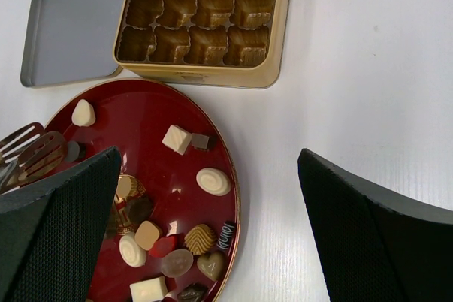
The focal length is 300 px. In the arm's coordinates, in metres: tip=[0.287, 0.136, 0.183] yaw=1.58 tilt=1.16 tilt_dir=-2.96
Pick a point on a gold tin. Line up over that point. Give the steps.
Gold tin: pixel (203, 22)
Going straight down, the gripper lands at: (270, 177)
Offset right in the picture ≈ -0.063 m
Offset up in the picture ≈ 0.176 m
Picture right, in the arm's axes = (cos(yaw), sin(yaw)) = (cos(1.58), sin(1.58)) = (-0.009, 1.000)
Picture up, in the arm's axes = (-sin(yaw), cos(yaw)) = (-1.000, -0.009)
Move = offset right · picture right + offset up · picture up = -0.063 · (-0.009, 1.000) + 0.176 · (-1.000, -0.009) = (-0.175, -0.065) m
New position = tip + move = (0.287, 0.136) + (-0.175, -0.065) = (0.112, 0.071) m
Length of the move = √((-0.175)² + (-0.065)²) = 0.187 m
Already lined up (within 0.02 m)? 0.187 ≥ 0.02, so no
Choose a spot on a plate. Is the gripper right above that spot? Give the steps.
Plate: pixel (136, 110)
Going straight down, the gripper lands at: (270, 177)
Offset right in the picture ≈ -0.163 m
Offset up in the picture ≈ 0.086 m
Picture right, in the arm's axes = (cos(yaw), sin(yaw)) = (cos(1.58), sin(1.58)) = (-0.009, 1.000)
Picture up, in the arm's axes = (-sin(yaw), cos(yaw)) = (-1.000, -0.009)
Move = offset right · picture right + offset up · picture up = -0.163 · (-0.009, 1.000) + 0.086 · (-1.000, -0.009) = (-0.085, -0.164) m
New position = tip + move = (0.287, 0.136) + (-0.085, -0.164) = (0.202, -0.028) m
Length of the move = √((-0.085)² + (-0.164)²) = 0.185 m
Lined up (within 0.02 m)? 0.185 ≥ 0.02, so no
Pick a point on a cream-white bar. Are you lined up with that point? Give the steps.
Cream-white bar: pixel (176, 140)
Going straight down, the gripper lands at: (270, 177)
Offset right in the picture ≈ -0.098 m
Offset up in the picture ≈ 0.041 m
Picture right, in the arm's axes = (cos(yaw), sin(yaw)) = (cos(1.58), sin(1.58)) = (-0.009, 1.000)
Picture up, in the arm's axes = (-sin(yaw), cos(yaw)) = (-1.000, -0.009)
Move = offset right · picture right + offset up · picture up = -0.098 · (-0.009, 1.000) + 0.041 · (-1.000, -0.009) = (-0.040, -0.098) m
New position = tip + move = (0.287, 0.136) + (-0.040, -0.098) = (0.247, 0.038) m
Length of the move = √((-0.040)² + (-0.098)²) = 0.106 m
Lined up (within 0.02 m)? 0.106 ≥ 0.02, so no
